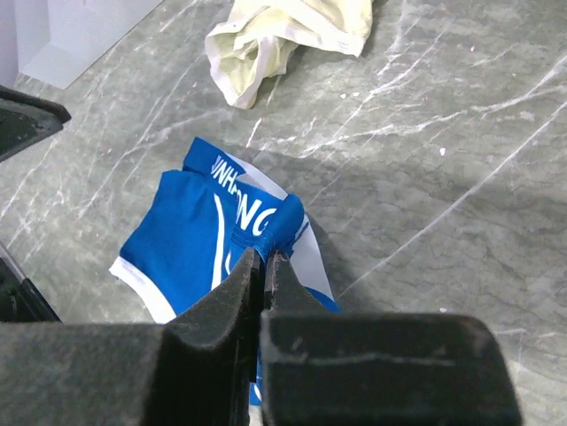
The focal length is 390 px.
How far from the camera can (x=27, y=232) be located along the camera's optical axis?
1.767 ft

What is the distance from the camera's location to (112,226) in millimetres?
441

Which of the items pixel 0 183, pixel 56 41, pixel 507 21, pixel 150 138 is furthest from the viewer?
pixel 0 183

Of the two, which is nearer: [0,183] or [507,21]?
[507,21]

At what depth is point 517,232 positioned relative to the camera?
0.24 meters

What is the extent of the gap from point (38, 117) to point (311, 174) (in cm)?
20.9

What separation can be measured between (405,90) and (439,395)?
0.29 metres

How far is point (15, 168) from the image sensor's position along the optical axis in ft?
1.90

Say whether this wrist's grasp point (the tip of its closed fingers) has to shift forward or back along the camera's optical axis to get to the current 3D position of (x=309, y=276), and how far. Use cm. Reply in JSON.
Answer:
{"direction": "forward", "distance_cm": 12.5}

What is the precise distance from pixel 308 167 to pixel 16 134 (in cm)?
22.1

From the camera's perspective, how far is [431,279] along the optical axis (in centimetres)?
26.0

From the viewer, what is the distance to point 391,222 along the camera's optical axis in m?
0.28

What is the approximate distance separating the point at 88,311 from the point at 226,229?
0.22 metres

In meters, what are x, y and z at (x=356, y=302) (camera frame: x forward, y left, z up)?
(0.285, -0.054, -0.066)

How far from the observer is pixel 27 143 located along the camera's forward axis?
285 mm

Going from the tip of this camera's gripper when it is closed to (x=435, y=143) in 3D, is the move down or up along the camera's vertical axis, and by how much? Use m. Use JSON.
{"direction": "up", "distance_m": 0.067}

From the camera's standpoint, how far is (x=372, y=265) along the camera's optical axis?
0.925 feet

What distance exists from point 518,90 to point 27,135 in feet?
1.14

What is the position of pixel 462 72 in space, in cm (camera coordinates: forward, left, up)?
(26.9, -12.6, 9.9)

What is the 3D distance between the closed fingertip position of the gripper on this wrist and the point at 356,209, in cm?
15.9

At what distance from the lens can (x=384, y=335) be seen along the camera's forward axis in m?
0.03

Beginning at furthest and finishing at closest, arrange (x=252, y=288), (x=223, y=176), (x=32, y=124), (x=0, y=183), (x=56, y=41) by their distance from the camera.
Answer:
(x=0, y=183)
(x=56, y=41)
(x=223, y=176)
(x=32, y=124)
(x=252, y=288)

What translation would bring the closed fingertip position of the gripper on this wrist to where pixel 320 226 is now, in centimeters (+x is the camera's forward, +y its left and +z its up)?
(15.8, -3.5, 0.7)

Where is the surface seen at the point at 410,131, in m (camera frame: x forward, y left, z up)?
(0.282, -0.094, 0.060)

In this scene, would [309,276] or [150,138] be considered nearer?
[309,276]

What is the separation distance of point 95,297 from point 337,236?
304mm

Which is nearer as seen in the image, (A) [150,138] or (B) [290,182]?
(B) [290,182]
